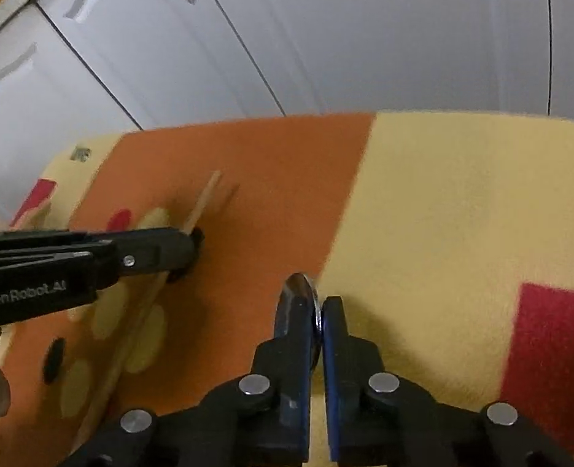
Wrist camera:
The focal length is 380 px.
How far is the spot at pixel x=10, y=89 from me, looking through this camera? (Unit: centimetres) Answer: Roughly 59.9cm.
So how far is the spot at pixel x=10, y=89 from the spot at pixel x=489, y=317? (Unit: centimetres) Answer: Roughly 87.8cm.
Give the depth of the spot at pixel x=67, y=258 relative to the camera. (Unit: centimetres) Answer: Roughly 12.7cm.
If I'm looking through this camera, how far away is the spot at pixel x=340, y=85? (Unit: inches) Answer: Roughly 21.5in.
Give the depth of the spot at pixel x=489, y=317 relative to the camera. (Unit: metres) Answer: Roughly 0.123m.
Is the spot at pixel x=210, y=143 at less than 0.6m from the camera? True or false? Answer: True.
